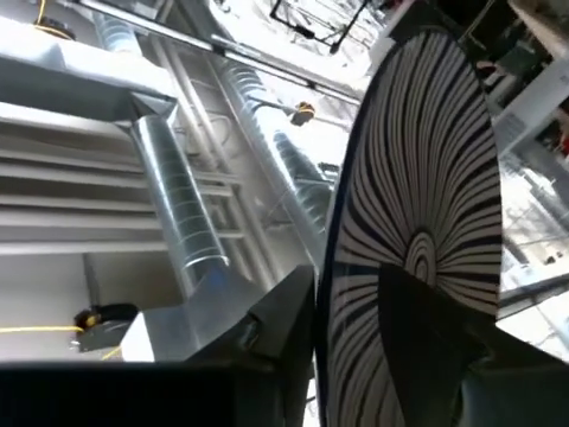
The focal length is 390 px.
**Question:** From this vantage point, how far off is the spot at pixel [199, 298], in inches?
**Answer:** Roughly 78.1 in.

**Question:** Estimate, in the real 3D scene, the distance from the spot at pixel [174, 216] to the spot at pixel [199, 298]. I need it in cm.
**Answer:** Somewhere around 60.0 cm.

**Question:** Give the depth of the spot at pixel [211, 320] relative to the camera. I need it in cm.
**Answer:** I'd estimate 192.5 cm.

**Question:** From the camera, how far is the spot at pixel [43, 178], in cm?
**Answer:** 250.7 cm.

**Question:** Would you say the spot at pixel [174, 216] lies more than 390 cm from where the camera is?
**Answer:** no

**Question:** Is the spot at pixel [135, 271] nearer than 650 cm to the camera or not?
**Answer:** yes

